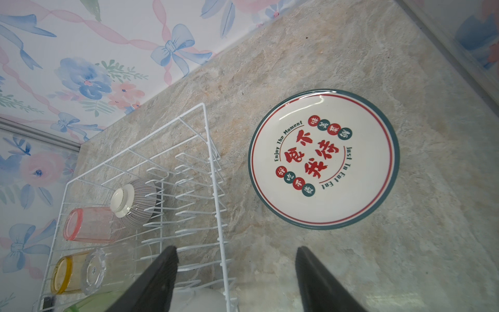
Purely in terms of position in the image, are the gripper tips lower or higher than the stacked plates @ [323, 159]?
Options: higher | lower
lower
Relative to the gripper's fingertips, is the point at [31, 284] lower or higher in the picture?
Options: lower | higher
lower
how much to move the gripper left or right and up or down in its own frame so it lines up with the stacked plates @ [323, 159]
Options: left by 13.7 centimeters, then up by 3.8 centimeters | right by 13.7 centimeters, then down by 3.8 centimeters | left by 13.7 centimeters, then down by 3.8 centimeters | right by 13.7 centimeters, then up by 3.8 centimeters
right by 13.7 centimeters, then down by 3.8 centimeters
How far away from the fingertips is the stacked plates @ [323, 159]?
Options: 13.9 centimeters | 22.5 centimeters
22.5 centimeters
